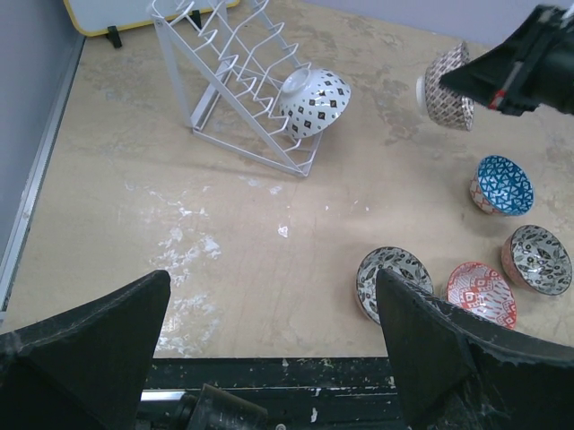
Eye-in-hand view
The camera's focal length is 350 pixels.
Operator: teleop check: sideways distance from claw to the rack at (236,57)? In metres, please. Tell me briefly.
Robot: 0.062 m left, approximately.
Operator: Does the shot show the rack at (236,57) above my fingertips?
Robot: Yes.
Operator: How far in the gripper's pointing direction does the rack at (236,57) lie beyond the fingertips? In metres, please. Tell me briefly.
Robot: Roughly 0.381 m.
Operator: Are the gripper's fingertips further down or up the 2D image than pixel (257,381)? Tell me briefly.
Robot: The gripper's fingertips are further up in the 2D image.
